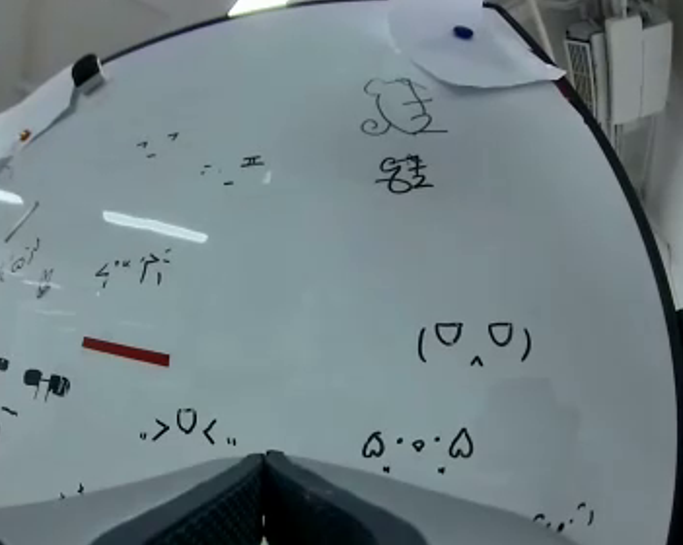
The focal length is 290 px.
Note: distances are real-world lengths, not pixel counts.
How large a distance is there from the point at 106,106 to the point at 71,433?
0.481 m

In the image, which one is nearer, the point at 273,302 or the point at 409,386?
the point at 409,386

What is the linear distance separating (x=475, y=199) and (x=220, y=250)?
0.762 feet

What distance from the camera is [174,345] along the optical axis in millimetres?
209

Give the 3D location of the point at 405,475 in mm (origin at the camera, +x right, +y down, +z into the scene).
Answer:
(50, 137, 179)

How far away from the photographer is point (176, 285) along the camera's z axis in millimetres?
230

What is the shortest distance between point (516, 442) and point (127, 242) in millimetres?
385

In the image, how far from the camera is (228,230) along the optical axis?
0.824 ft

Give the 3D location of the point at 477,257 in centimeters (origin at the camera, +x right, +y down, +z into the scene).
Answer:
(11.2, -1.3, 24.3)

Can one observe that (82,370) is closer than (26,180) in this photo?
Yes

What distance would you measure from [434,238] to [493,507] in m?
0.209

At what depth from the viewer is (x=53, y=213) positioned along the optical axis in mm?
268

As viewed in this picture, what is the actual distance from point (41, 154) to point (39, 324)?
1.081 feet

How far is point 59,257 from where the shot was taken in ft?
0.794

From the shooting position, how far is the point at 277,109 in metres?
0.313

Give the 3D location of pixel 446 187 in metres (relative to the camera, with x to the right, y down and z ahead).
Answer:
(0.097, -0.077, 0.269)

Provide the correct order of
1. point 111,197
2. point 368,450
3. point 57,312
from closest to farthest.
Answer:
point 368,450
point 57,312
point 111,197

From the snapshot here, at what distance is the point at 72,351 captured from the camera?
0.662ft

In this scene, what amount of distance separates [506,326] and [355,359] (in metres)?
0.121

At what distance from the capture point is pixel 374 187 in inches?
10.57

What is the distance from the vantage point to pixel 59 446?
0.538 ft

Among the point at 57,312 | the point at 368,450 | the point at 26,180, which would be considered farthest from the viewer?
the point at 26,180
